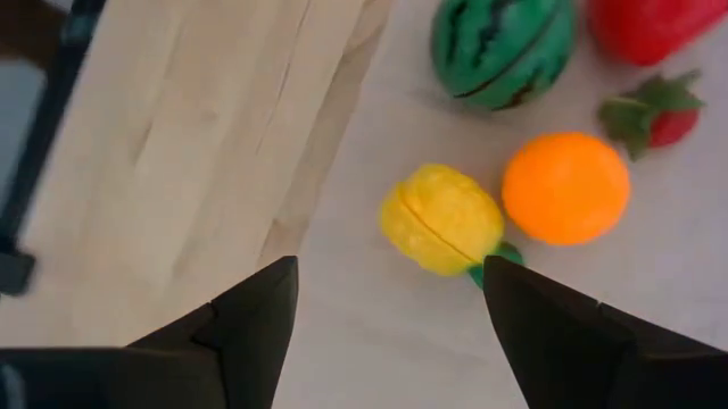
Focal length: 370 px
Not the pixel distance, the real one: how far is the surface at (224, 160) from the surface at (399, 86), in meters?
0.110 m
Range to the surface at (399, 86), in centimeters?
20.5 cm
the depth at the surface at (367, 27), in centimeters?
20.7 cm
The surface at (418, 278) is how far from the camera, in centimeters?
20.6 cm
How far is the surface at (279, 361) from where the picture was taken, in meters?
0.089 m
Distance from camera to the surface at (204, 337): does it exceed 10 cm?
no
